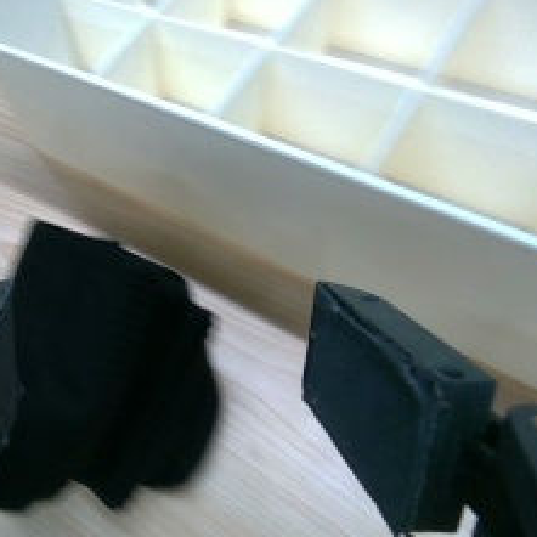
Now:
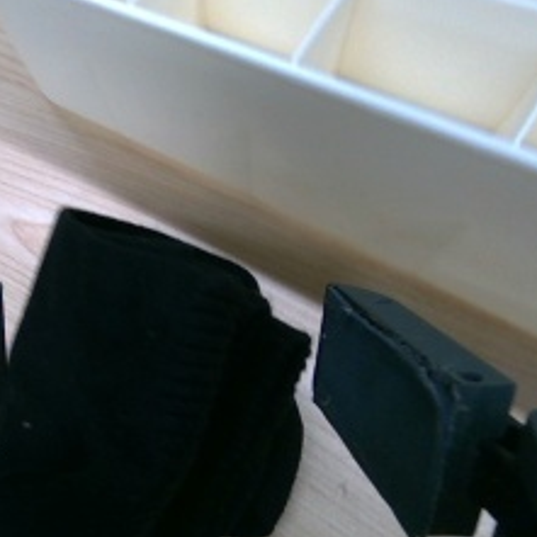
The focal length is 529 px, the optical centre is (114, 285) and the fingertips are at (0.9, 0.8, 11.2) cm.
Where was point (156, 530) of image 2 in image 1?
[88, 471]
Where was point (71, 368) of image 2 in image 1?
[35, 347]
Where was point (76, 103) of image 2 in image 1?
[61, 153]
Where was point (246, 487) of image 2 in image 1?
[169, 442]
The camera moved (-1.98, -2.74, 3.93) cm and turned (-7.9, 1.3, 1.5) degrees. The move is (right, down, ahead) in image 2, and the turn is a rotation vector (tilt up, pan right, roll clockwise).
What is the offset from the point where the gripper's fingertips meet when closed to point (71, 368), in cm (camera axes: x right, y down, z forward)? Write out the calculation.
In image 1: (35, 347)
Lens distortion: small
Without the rotation = (35, 347) rotated by (7.9, -1.3, -1.5) degrees = (24, 276)
Shift in y = 276 - 368 = -92 px
Pixels from centre = 276 - 285 = -9 px
Depth = (focal length · move down - pixels from centre · move ahead) / shift = (529 · (-2.74) - (-9) · 3.93) / (-92) = (-1449.46 - (-35.37)) / (-92) = -1414.09 / (-92) = 15.4 cm
Right of the camera = (x - centre x) · depth / focal length = (71 - 114) · 15.4 / 529 = -1.3 cm
Down from the camera = (y - centre y) · depth / focal length = (368 - 285) · 15.4 / 529 = 2.4 cm
Offset = (right, down, depth) - fingertips = (-1.3, 2.4, 15.4) - (0.9, 0.8, 11.2) = (-2.2, 1.6, 4.2) cm
Between the fingers? no
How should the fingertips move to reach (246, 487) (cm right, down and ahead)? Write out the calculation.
In image 1: (169, 442)
Lens distortion: small
Without the rotation = (169, 442) rotated by (7.9, -1.3, -1.5) degrees = (158, 364)
Shift in y = 364 - 487 = -123 px
Pixels from centre = 364 - 285 = 79 px
Depth = (focal length · move down - pixels from centre · move ahead) / shift = (529 · (-2.74) - 79 · 3.93) / (-123) = (-1449.46 - 310.47) / (-123) = -1759.93 / (-123) = 14.3 cm
Right of the camera = (x - centre x) · depth / focal length = (246 - 114) · 14.3 / 529 = 3.6 cm
Down from the camera = (y - centre y) · depth / focal length = (487 - 285) · 14.3 / 529 = 5.5 cm
Offset = (right, down, depth) - fingertips = (3.6, 5.5, 14.3) - (0.9, 0.8, 11.2) = (2.7, 4.7, 3.1) cm
Between the fingers? no
